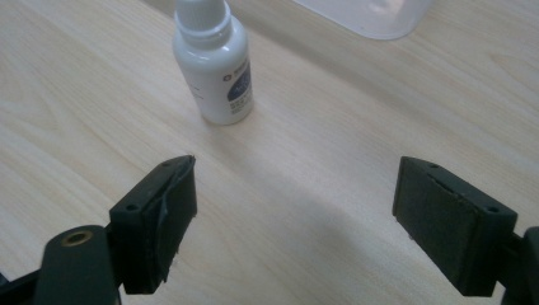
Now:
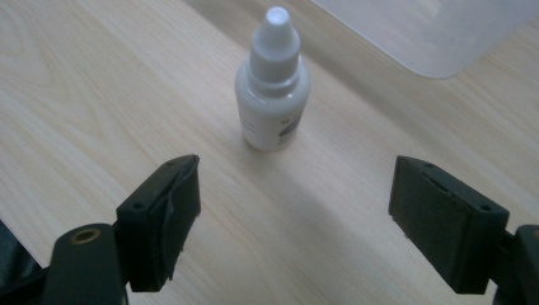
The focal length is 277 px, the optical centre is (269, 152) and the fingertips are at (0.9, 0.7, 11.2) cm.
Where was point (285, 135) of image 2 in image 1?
[235, 99]
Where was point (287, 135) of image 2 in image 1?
[238, 99]
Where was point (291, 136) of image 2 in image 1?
[245, 104]
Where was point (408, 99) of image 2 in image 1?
[363, 63]
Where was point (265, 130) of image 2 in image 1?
[211, 93]
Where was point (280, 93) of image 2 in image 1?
[214, 43]
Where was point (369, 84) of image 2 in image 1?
[323, 52]
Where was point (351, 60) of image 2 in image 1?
[303, 32]
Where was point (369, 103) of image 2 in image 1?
[325, 70]
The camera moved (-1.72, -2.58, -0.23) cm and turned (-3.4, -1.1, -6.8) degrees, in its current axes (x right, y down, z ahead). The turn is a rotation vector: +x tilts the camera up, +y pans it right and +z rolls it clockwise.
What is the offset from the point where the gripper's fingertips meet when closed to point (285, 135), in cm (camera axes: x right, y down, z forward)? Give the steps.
In image 1: (235, 99)
Lens distortion: small
Corrected for the turn = (235, 99) rotated by (3.4, 1.1, 6.8) degrees = (248, 79)
Parallax in y = 79 − 135 = -56 px
Pixels from centre = 79 − 152 = -73 px
Depth = (focal length × move down − pixels from centre × move ahead) / parallax = (277 × (-2.58) − (-73) × (-0.23)) / (-56) = (-714.66 − 16.79) / (-56) = -731.45 / (-56) = 13.1 cm
Right of the camera = (x − centre x) × depth / focal length = (285 − 269) × 13.1 / 277 = 0.8 cm
Down from the camera = (y − centre y) × depth / focal length = (135 − 152) × 13.1 / 277 = -0.8 cm
From the fingertips = (right, down, depth) − fingertips = (0.8, -0.8, 13.1) − (0.9, 0.7, 11.2) = (-0.1, -1.5, 1.9) cm
Would the fingertips close on that exact spot? no
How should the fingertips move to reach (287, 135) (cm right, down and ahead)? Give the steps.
In image 1: (238, 99)
Lens distortion: small
Corrected for the turn = (238, 99) rotated by (3.4, 1.1, 6.8) degrees = (251, 79)
Parallax in y = 79 − 135 = -56 px
Pixels from centre = 79 − 152 = -73 px
Depth = (focal length × move down − pixels from centre × move ahead) / parallax = (277 × (-2.58) − (-73) × (-0.23)) / (-56) = (-714.66 − 16.79) / (-56) = -731.45 / (-56) = 13.1 cm
Right of the camera = (x − centre x) × depth / focal length = (287 − 269) × 13.1 / 277 = 0.9 cm
Down from the camera = (y − centre y) × depth / focal length = (135 − 152) × 13.1 / 277 = -0.8 cm
From the fingertips = (right, down, depth) − fingertips = (0.9, -0.8, 13.1) − (0.9, 0.7, 11.2) = (0.0, -1.5, 1.9) cm
Would the fingertips close on that exact spot? no
